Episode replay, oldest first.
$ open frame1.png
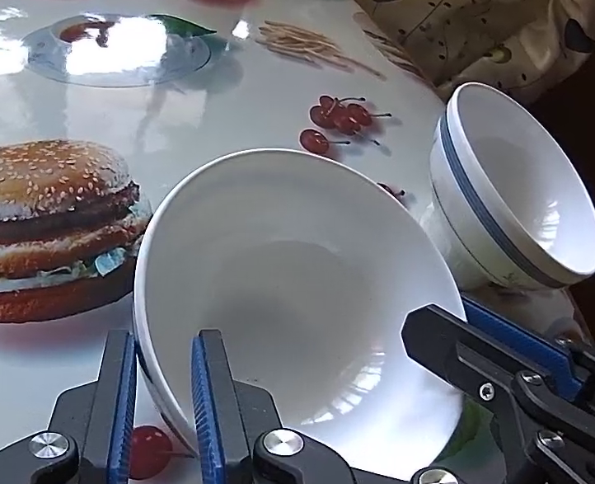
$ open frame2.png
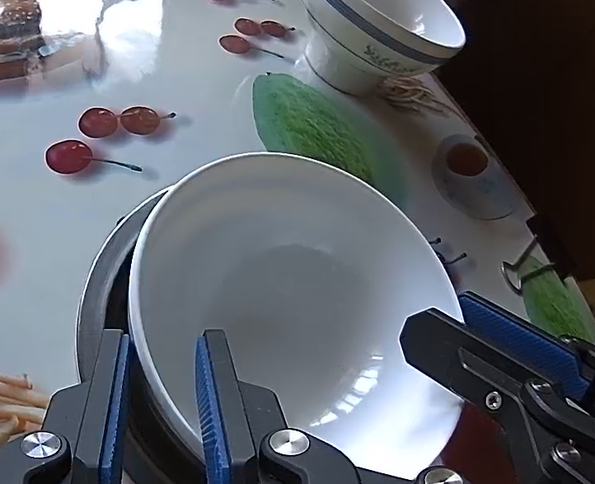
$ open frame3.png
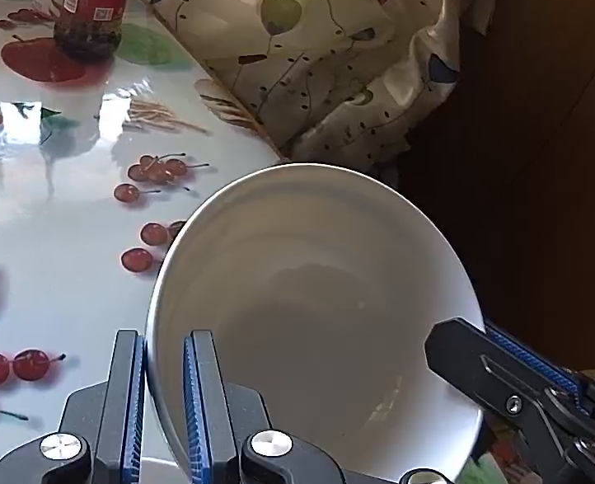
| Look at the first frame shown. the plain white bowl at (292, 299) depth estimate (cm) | 17.1 |
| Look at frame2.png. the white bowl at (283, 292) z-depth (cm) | 16.8 |
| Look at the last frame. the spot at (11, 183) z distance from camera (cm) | 29.3 |
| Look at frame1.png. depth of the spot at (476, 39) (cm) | 55.7 |
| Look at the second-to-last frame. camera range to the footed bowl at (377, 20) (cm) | 24.4 |
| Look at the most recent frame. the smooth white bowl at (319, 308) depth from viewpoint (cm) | 17.3 |
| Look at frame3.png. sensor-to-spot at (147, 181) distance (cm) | 35.1 |
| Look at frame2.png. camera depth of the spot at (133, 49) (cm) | 25.2 |
